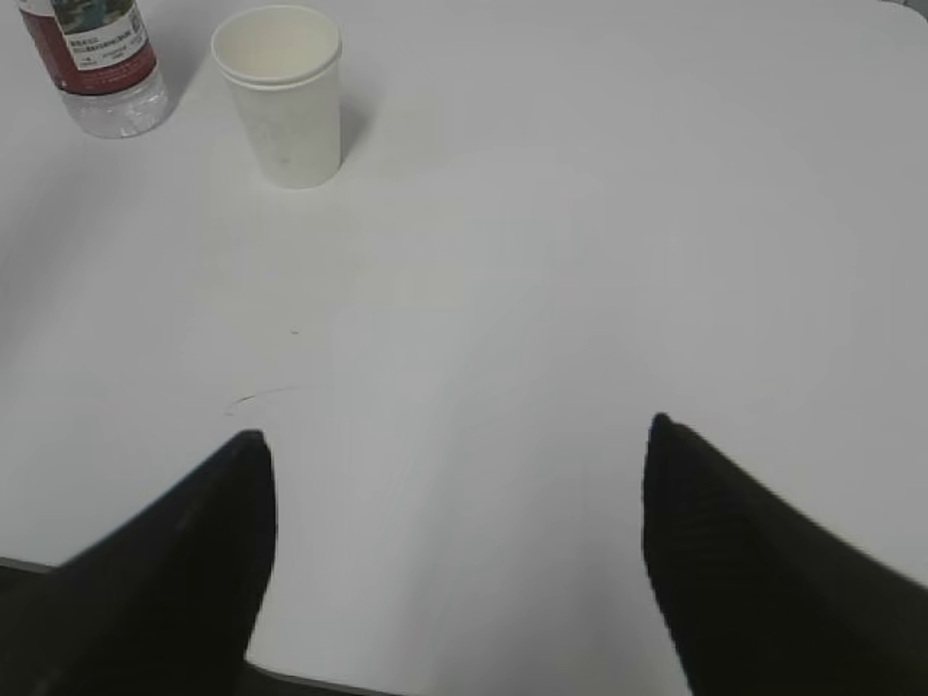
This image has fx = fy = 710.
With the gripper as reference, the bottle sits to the left.
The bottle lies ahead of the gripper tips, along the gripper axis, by 36 cm.
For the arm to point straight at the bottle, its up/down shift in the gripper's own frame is 5 cm up.
